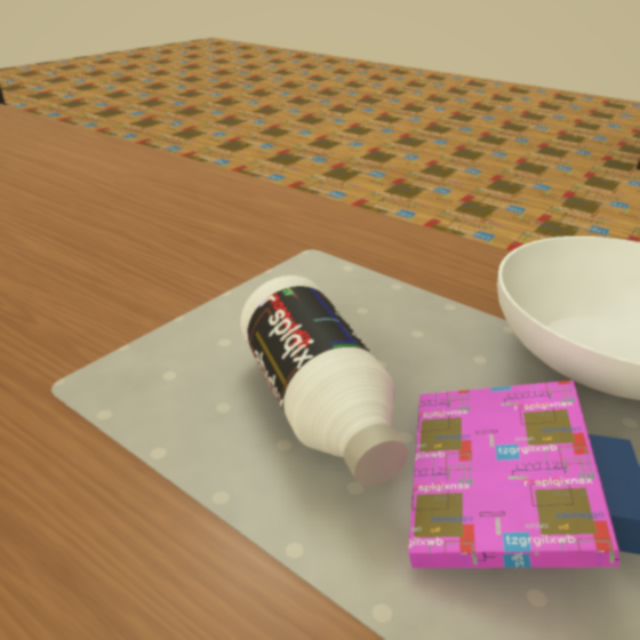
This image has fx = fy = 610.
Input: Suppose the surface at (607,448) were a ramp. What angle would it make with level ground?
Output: ~0°
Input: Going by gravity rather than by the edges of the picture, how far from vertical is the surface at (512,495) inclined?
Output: ~73°
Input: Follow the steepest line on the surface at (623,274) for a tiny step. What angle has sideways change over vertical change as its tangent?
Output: ~35°
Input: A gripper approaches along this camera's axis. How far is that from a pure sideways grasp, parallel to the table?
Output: ~33°
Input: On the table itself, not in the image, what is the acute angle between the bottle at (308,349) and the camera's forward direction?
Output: ~23°
